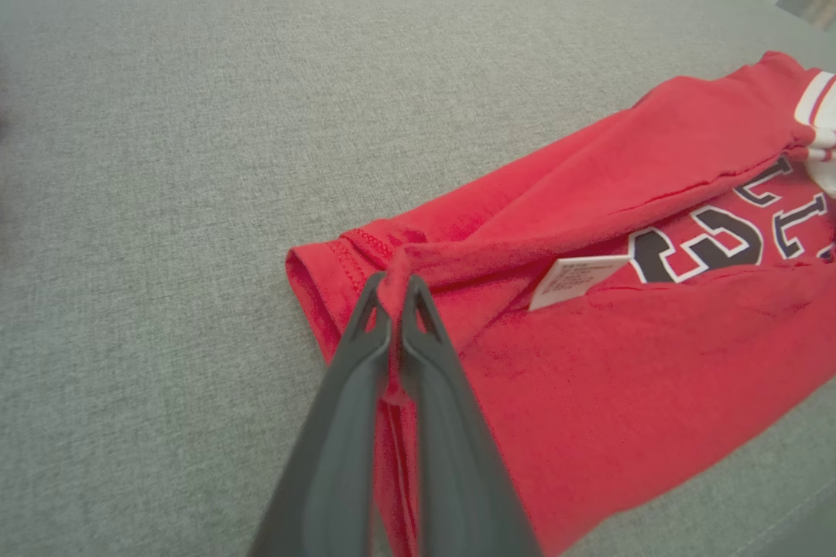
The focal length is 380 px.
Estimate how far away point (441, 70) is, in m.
0.235
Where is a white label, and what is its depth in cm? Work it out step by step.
Location: (573, 280)
Edge pixels: (535, 288), (629, 257)
Size in pixels = sqrt((629 - 535)^2 + (288 - 257)^2) = 99 px
Physical size ≈ 3.5 cm
Depth = focal length * physical size / size in pixels = 380 * 3.5 / 99 = 13.4 cm
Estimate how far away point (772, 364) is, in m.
0.160
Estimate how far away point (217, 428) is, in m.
0.122
